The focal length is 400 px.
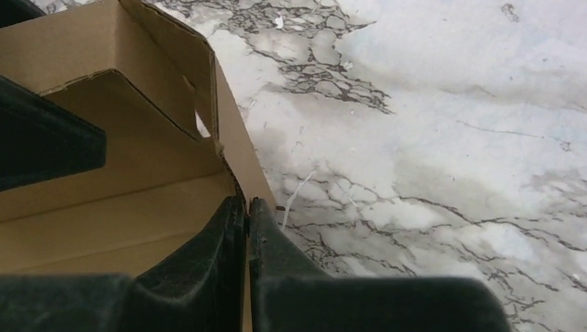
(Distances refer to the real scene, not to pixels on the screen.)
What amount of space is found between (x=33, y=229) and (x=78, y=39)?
13.1cm

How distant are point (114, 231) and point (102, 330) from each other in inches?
7.06

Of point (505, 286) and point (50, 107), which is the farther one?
point (505, 286)

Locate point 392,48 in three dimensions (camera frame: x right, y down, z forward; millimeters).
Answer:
(55, -66, 228)

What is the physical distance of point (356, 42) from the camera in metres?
0.234

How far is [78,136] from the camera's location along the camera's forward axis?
105 millimetres

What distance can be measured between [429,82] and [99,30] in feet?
0.554

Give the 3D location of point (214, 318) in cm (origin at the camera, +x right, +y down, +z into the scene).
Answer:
(-1.4, 2.7, 7.1)

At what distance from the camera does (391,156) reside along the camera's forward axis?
0.690 ft

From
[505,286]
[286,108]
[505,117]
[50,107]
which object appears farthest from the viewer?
[286,108]

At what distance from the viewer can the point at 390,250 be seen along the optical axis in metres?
0.197

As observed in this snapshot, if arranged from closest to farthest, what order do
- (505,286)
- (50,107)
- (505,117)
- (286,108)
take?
(50,107), (505,286), (505,117), (286,108)

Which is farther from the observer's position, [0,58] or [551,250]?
[551,250]

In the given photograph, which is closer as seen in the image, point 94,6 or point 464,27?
point 94,6

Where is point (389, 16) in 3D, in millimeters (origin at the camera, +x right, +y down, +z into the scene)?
(55, -87, 234)

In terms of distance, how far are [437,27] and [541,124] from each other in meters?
0.073

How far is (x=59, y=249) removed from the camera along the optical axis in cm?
19.2

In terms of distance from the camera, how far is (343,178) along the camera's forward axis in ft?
0.697

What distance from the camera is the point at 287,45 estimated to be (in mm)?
244

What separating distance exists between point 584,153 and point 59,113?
0.701 feet

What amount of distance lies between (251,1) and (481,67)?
14.5 cm

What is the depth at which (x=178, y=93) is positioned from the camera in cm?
12.9

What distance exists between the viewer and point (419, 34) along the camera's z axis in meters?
0.227
